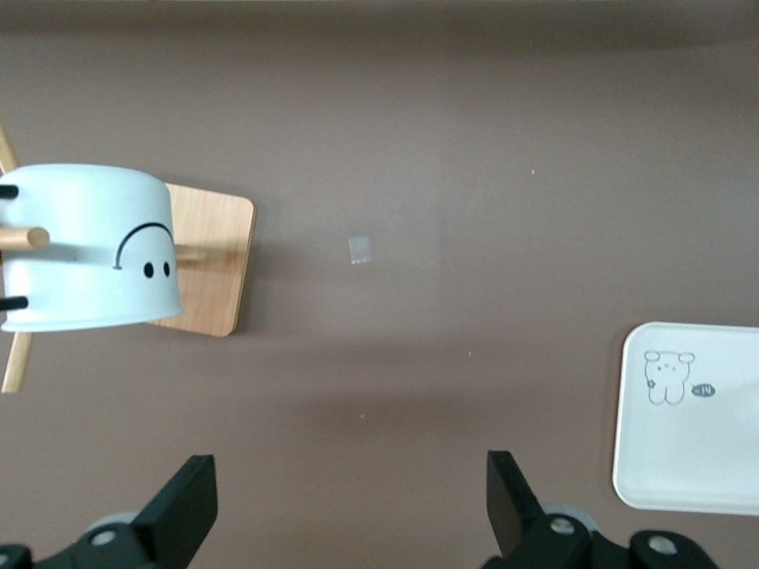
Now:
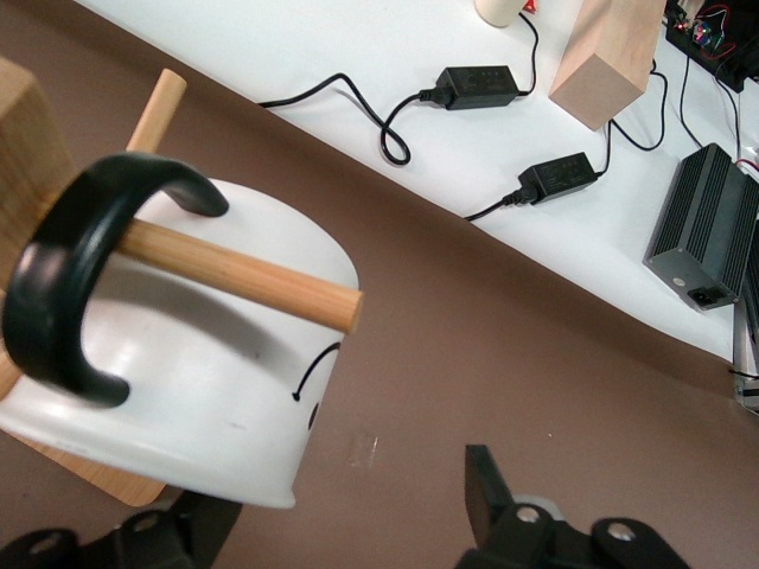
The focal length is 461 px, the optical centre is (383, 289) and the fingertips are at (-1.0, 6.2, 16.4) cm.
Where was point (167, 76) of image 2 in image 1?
out of view
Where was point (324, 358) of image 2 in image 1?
[131, 239]
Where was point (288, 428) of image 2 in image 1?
[121, 284]
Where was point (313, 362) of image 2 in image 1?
[120, 245]
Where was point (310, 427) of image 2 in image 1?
[149, 275]
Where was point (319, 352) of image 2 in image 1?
[122, 238]
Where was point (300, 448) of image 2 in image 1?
[148, 289]
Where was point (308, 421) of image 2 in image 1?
[144, 274]
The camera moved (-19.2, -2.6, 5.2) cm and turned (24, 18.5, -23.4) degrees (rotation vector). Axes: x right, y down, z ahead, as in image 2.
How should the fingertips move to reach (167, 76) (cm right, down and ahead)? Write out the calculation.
Same point in image 1: out of view, so can't triangulate
Depth by eye ≈ 18.7 cm
Right of the camera ≈ -8.9 cm
Down from the camera ≈ -8.7 cm
Offset = (right, down, depth) − fingertips = (-8.9, -8.7, 18.7) − (-1.0, 6.2, 16.4) = (-7.9, -14.9, 2.3) cm
Would the fingertips close on that exact spot? no
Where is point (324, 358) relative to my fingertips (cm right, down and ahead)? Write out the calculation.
Same point in image 1: (131, 239)
Lens distortion: small
Without the rotation = (131, 239) rotated by (-24, -18.5, 23.4) degrees = (-94, 284)
Disparity in x = -94 − 324 = -418 px
Pixels from centre = -94 − 383 = -477 px
Depth = (focal length × move right − pixels from centre × move ahead) ÷ disparity = (461 × (-19.2) − (-477) × 5.2) ÷ (-418) = (-8851.2 − (-2480.4)) ÷ (-418) = -6370.8 ÷ (-418) = 15.2 cm
Right of the camera = (x − centre x) × depth ÷ focal length = (324 − 383) × 15.2 ÷ 461 = -1.9 cm
Down from the camera = (y − centre y) × depth ÷ focal length = (358 − 289) × 15.2 ÷ 461 = 2.3 cm
Offset = (right, down, depth) − fingertips = (-1.9, 2.3, 15.2) − (-1.0, 6.2, 16.4) = (-0.9, -3.9, -1.2) cm
Would the fingertips close on that exact spot? no
